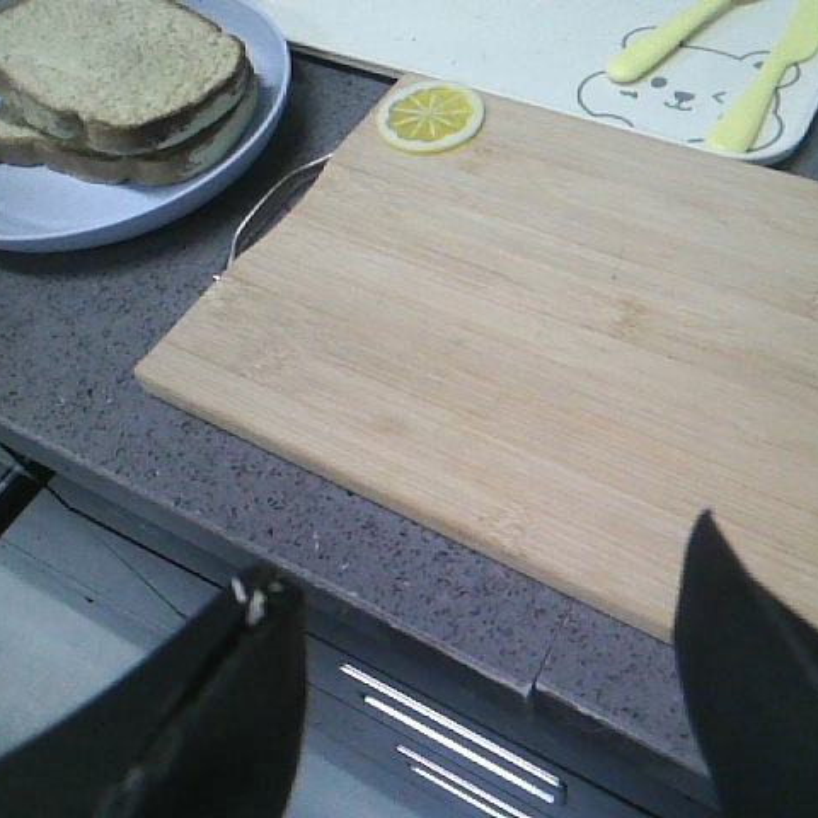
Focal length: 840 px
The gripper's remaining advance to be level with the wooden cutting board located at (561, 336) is 254 millimeters.
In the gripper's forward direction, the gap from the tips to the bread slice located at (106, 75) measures 366 millimeters.
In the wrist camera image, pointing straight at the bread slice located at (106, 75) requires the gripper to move up.
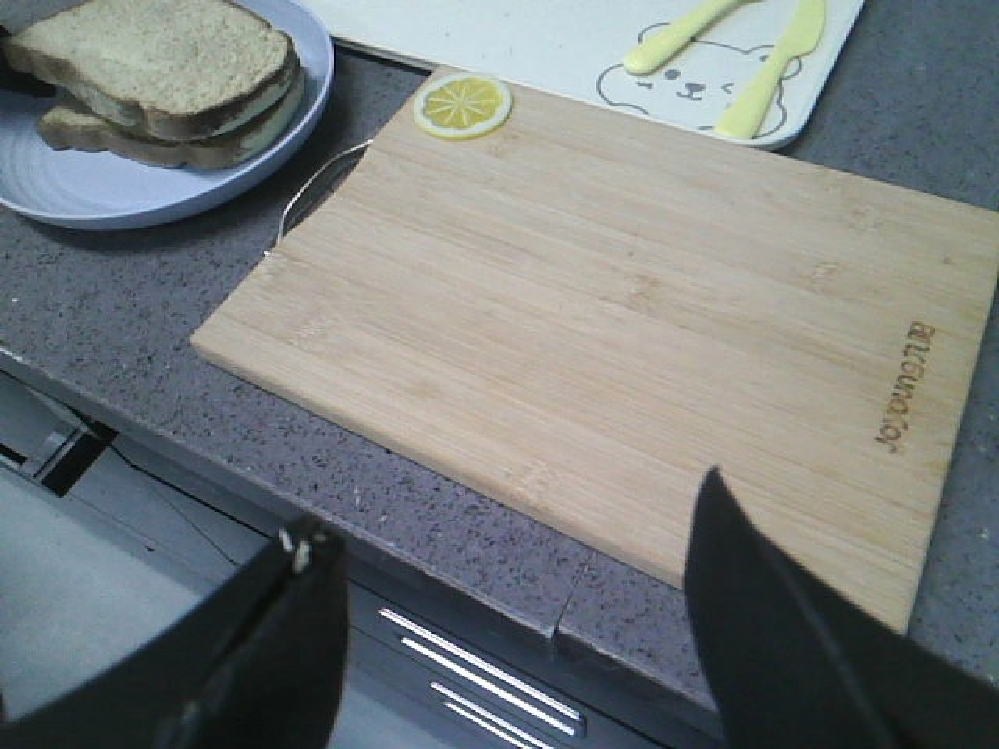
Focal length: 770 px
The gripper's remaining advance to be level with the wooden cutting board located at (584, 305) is 255 millimeters.
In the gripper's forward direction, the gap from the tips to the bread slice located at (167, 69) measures 365 millimeters.
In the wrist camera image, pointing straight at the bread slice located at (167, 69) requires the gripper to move up.
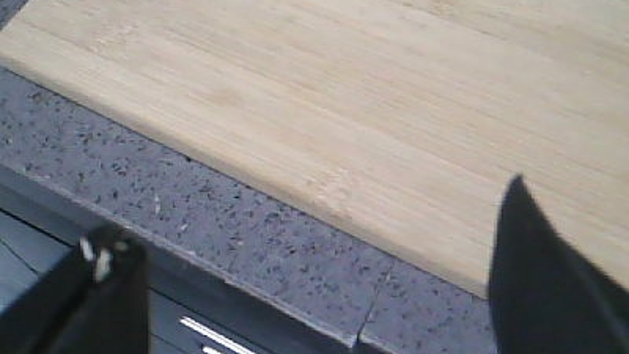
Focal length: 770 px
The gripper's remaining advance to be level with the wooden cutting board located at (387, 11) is 254 millimeters.
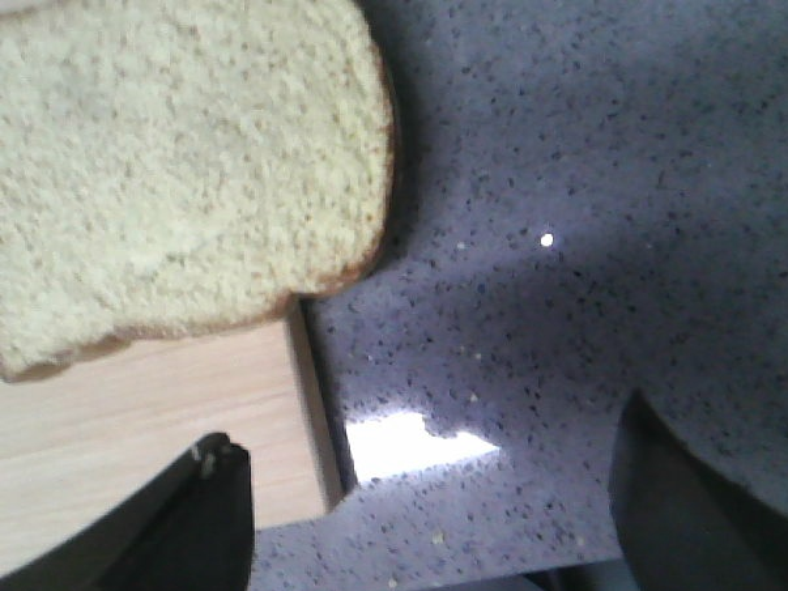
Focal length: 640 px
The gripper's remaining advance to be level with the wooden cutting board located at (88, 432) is 96 millimeters.
